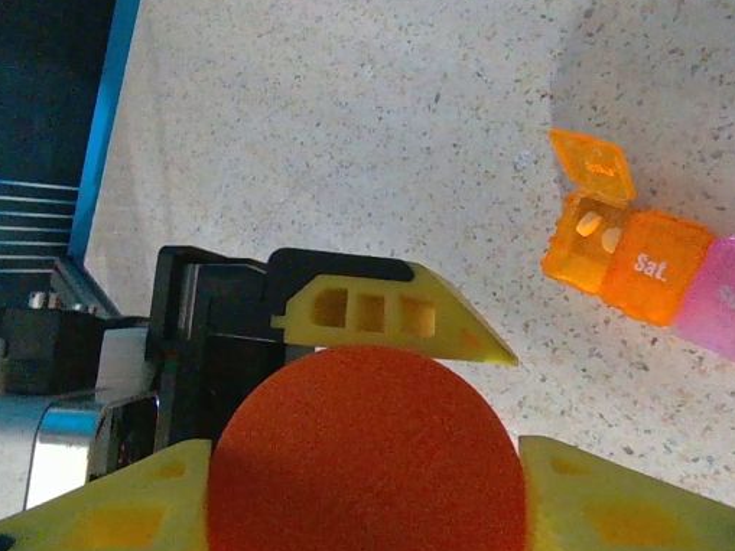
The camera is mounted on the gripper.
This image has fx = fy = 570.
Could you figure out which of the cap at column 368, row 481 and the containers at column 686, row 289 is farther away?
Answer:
containers
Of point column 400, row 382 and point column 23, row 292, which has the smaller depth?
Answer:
point column 400, row 382
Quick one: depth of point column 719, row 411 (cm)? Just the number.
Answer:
21.7
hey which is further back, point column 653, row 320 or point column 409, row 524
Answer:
point column 653, row 320
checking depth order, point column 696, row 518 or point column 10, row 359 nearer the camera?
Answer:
point column 696, row 518
